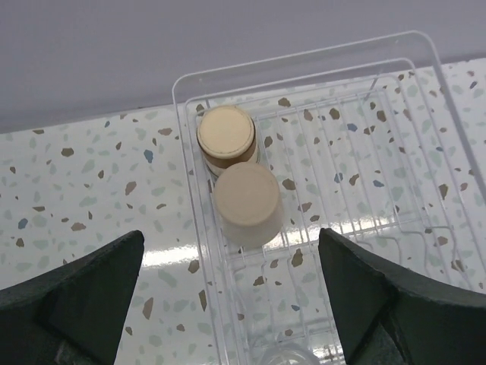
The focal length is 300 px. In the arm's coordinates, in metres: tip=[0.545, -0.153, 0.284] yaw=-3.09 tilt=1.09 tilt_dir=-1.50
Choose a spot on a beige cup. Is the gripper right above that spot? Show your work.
Beige cup: at (248, 204)
Going straight down, the gripper lands at: (244, 251)
Gap right in the image ≈ 0.007 m
Gap up in the image ≈ 0.036 m
Image right, in the arm's axes = (cos(yaw), sin(yaw)) = (cos(-3.09), sin(-3.09)) = (-0.999, -0.052)
Image up, in the arm's axes = (-sin(yaw), cos(yaw)) = (0.052, -0.999)
Move = gap right × image right + gap up × image up = 0.007 × (-0.999, -0.052) + 0.036 × (0.052, -0.999) = (-0.005, -0.036) m
Goal = tip + move = (0.545, -0.153) + (-0.005, -0.036) = (0.540, -0.189) m
Distance to move = √((-0.005)² + (-0.036)²) = 0.036 m
Lined up (within 0.02 m)? 0.036 ≥ 0.02, so no
